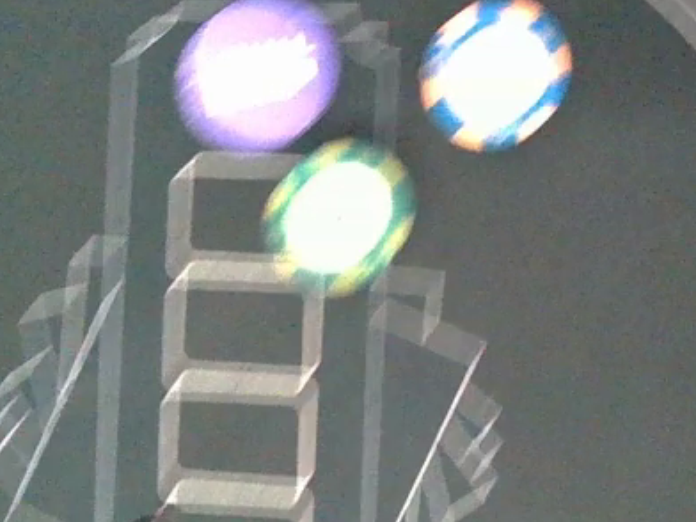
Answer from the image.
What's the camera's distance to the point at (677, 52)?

Approximately 21.0 cm.

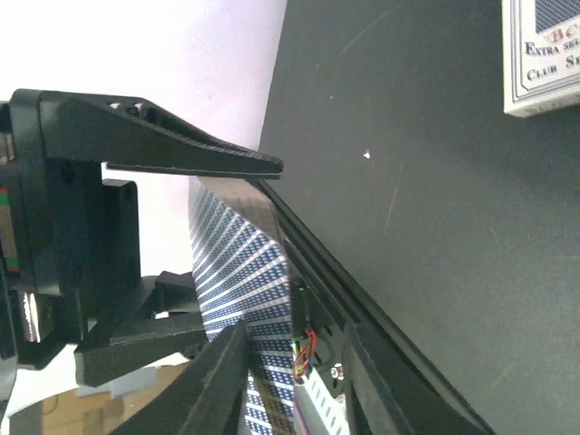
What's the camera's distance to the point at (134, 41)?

Approximately 48.0 cm.

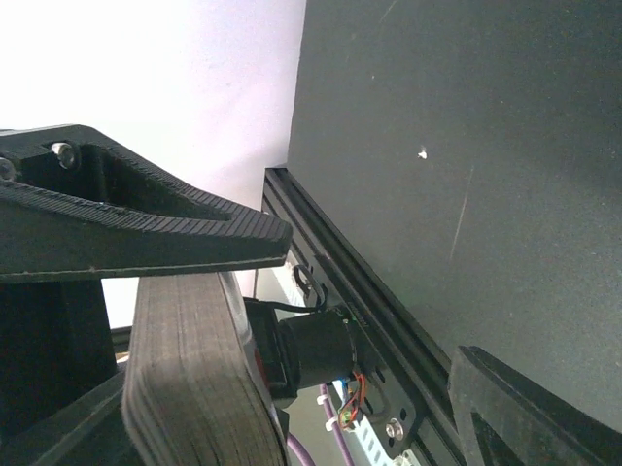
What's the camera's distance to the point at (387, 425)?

Approximately 29.4 cm.

